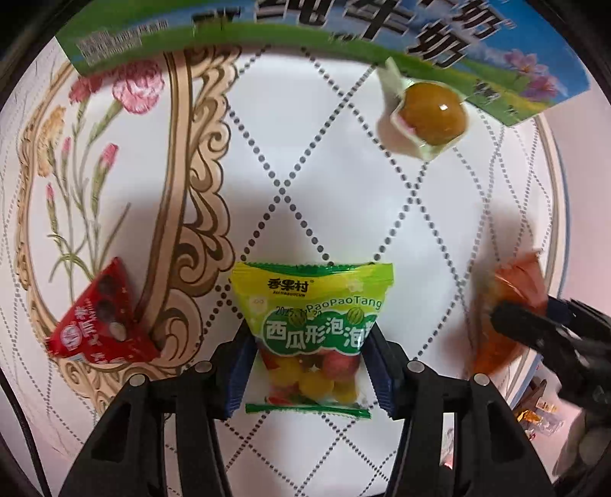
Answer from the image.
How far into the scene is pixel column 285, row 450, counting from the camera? 114 millimeters.
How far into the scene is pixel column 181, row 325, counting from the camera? 102 millimeters.
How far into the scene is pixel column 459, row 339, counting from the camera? 117 millimeters.
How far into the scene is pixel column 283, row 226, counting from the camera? 101 millimeters.
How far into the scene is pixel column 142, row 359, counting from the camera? 95 millimeters.
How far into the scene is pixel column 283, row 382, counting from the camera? 96 millimeters.
